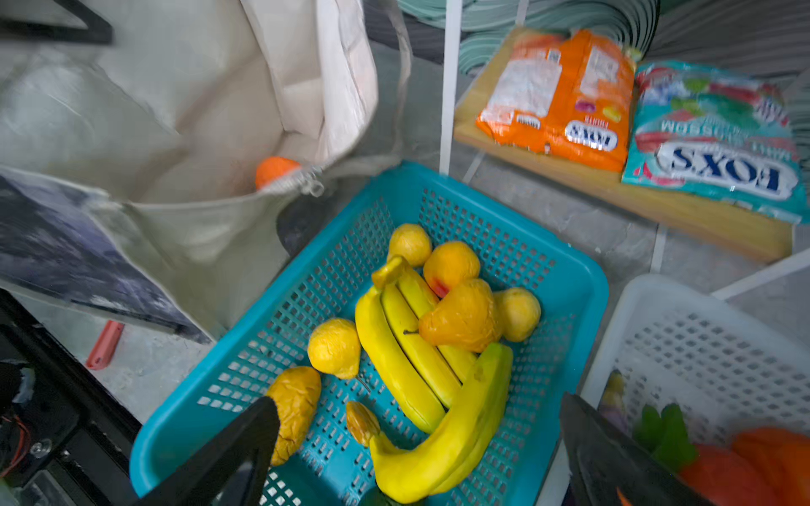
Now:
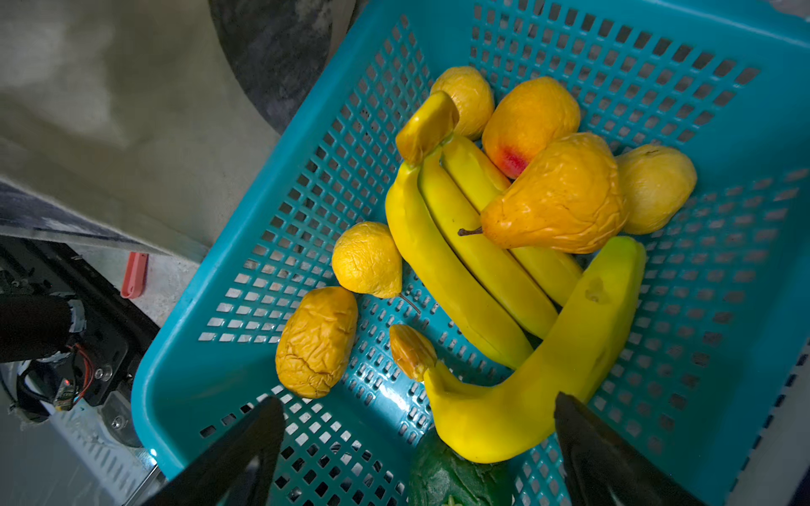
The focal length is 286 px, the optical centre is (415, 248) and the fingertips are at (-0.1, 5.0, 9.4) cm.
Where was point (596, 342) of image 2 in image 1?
[477, 407]
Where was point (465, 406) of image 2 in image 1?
[399, 458]
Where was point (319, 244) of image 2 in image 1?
[300, 332]
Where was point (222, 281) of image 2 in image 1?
[230, 355]
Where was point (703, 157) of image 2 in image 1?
[543, 298]
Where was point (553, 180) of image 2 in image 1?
[459, 306]
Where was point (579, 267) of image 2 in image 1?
[475, 360]
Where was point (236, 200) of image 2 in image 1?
[254, 297]
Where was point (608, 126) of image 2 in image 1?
[497, 273]
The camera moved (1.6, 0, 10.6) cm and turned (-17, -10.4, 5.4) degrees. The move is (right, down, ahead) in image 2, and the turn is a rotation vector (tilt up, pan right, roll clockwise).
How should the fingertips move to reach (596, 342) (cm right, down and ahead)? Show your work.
Match in image 1: (477, 407)
Lens distortion: small
Without the rotation = (477, 407) rotated by (17, 10.4, -5.4) degrees = (535, 307)
Shift in x = 535 − 596 = -61 px
Pixels from centre = 535 − 415 = 120 px
Depth = (focal length × move right − pixels from centre × move ahead) / shift = (286 × 1.6 − 120 × 10.6) / (-61) = (457.6 − 1272) / (-61) = -814.4 / (-61) = 13.4 cm
Right of the camera ≈ 8.5 cm
Down from the camera ≈ 4.1 cm
Offset = (right, down, depth) − fingertips = (8.5, 4.1, 13.4) − (-0.1, 5.0, 9.4) = (8.6, -0.9, 4.0) cm
Would closing now pinch that exact spot? no
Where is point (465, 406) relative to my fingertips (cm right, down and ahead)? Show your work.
Match in image 1: (399, 458)
Lens distortion: small, but non-square pixels can throw off triangulation
Depth by eye ≈ 17.1 cm
Right of the camera ≈ 3.0 cm
Down from the camera ≈ 8.9 cm
Offset = (right, down, depth) − fingertips = (3.0, 8.9, 17.1) − (-0.1, 5.0, 9.4) = (3.1, 3.9, 7.7) cm
Would closing now pinch that exact spot? no
